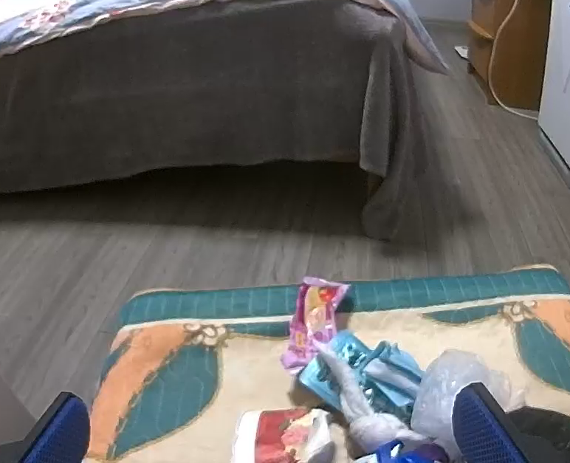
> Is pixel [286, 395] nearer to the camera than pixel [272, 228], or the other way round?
pixel [286, 395]
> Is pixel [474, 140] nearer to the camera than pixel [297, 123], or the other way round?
pixel [297, 123]
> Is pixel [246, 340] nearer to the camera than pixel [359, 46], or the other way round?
pixel [246, 340]
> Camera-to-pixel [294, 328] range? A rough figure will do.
approximately 16 inches
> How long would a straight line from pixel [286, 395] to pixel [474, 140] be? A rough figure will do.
approximately 47 inches
